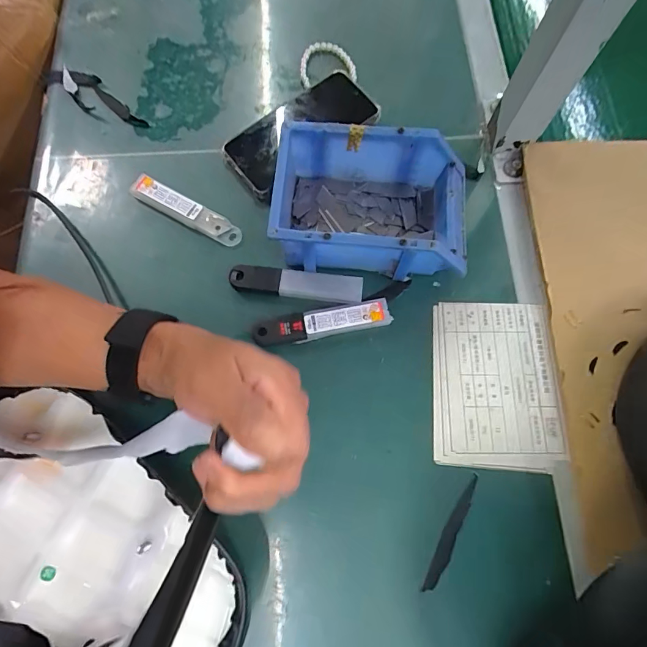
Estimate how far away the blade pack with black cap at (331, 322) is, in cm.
38.8
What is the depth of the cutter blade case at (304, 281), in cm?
39.7
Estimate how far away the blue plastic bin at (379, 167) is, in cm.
38.2
